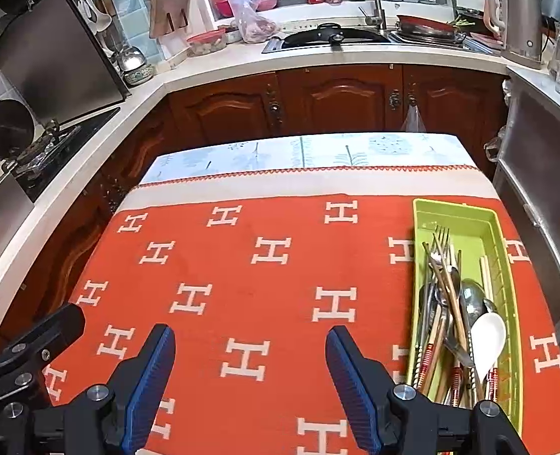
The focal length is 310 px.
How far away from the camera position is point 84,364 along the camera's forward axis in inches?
12.19

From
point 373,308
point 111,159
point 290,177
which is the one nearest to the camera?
point 373,308

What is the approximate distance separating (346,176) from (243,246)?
0.673ft

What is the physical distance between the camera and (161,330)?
0.103m

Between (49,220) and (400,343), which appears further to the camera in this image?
(49,220)

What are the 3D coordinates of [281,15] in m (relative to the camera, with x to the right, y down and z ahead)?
(0.032, -0.947, 1.135)

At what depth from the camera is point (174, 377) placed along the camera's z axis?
29.2cm

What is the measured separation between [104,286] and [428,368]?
1.440 ft

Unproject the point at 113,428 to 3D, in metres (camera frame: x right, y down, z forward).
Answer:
(-0.042, 0.050, 0.057)

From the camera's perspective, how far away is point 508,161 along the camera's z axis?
2.570ft

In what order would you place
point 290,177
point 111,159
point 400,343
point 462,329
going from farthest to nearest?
1. point 111,159
2. point 290,177
3. point 400,343
4. point 462,329

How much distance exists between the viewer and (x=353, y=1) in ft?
3.417

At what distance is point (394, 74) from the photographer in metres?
0.774

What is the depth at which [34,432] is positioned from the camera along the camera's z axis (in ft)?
0.161

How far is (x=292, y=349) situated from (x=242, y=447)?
4.45 inches

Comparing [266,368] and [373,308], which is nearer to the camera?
[266,368]

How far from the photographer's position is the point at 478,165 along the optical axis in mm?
929

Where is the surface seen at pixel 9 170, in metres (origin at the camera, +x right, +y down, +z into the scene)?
(-0.723, -0.181, 0.585)

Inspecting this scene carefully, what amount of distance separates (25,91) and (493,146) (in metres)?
1.636

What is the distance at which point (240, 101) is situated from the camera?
2.896ft

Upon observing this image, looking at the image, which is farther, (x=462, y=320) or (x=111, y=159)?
(x=111, y=159)

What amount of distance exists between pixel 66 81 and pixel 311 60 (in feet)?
2.493

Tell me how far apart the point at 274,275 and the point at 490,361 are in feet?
0.879
